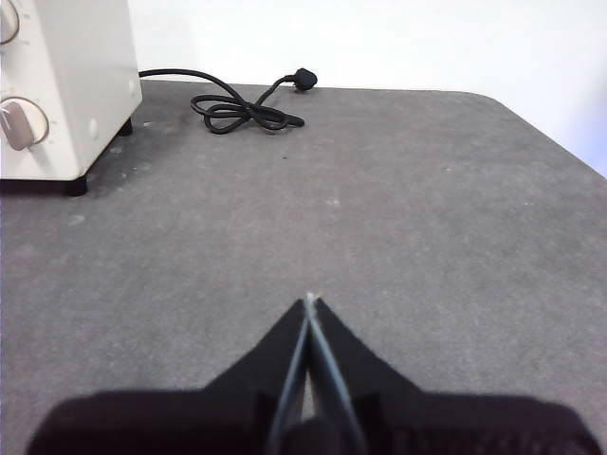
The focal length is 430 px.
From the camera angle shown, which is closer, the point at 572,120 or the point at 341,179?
the point at 341,179

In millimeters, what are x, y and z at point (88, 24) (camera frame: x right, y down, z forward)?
(-190, -173, 367)

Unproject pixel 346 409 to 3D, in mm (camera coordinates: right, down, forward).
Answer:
(6, 32, 75)

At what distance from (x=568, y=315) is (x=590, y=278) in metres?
0.058

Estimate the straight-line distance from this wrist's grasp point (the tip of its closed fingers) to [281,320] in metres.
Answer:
0.025

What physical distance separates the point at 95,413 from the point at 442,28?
30.23 inches

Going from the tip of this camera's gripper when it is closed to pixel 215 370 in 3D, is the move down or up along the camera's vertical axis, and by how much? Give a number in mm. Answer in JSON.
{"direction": "down", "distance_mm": 58}

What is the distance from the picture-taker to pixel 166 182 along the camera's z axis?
430mm

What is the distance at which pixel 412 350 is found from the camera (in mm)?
272

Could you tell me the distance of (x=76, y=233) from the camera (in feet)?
1.142

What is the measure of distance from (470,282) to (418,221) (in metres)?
0.087

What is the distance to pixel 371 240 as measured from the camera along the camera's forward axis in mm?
370

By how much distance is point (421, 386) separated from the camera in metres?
0.250

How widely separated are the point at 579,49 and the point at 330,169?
1.765ft

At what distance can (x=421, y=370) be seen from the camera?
0.850 feet

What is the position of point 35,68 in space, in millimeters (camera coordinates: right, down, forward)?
(-199, -114, 310)

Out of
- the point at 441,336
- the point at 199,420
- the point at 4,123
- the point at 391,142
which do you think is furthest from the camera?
the point at 391,142

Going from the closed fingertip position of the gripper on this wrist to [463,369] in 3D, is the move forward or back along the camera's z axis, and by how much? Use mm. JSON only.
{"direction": "forward", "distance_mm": 129}

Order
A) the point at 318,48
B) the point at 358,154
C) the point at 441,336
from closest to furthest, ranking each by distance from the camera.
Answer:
the point at 441,336 < the point at 358,154 < the point at 318,48

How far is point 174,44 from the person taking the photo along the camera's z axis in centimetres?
68.6

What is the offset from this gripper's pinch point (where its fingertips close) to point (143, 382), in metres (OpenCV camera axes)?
(-0.093, 0.061, 0.105)

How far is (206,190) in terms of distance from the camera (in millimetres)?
423

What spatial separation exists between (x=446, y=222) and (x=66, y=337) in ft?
1.042

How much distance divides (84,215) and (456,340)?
1.034 ft

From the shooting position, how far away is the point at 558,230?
0.402 metres

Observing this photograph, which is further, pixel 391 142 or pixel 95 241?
pixel 391 142

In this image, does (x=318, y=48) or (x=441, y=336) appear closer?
(x=441, y=336)
